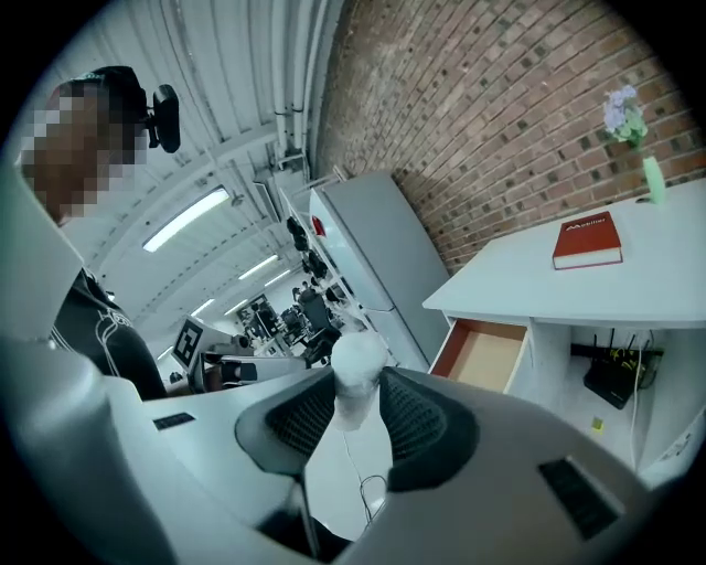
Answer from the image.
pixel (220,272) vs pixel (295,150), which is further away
Pixel (220,272) lies farther out.
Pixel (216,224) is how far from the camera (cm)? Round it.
About 246 cm from the camera.
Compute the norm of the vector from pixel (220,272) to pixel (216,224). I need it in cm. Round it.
It comes to 164 cm.
